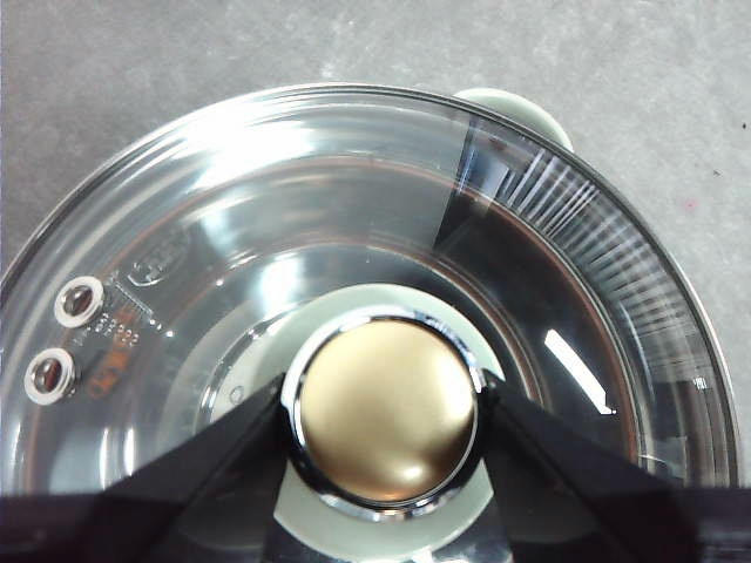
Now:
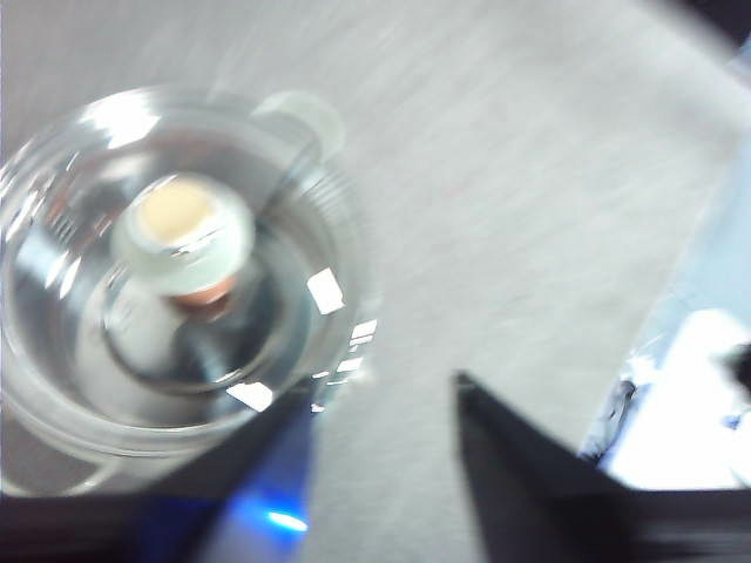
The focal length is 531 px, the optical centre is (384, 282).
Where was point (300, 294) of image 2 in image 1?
hidden
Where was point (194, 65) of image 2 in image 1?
[304, 16]
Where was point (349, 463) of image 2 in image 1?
out of view
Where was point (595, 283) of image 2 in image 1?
out of view
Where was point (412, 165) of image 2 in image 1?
[628, 159]
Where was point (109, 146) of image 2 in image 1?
[205, 187]
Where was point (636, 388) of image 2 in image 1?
out of view
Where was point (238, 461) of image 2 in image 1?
on the gripper
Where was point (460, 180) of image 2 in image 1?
[702, 180]
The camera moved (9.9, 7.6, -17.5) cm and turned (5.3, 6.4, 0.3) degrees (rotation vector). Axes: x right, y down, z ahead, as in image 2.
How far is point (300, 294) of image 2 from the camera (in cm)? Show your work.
Match in image 1: hidden, so can't triangulate
Depth ≈ 44.8 cm
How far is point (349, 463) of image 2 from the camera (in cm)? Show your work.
Match in image 1: out of view, so can't triangulate
Depth ≈ 45.0 cm
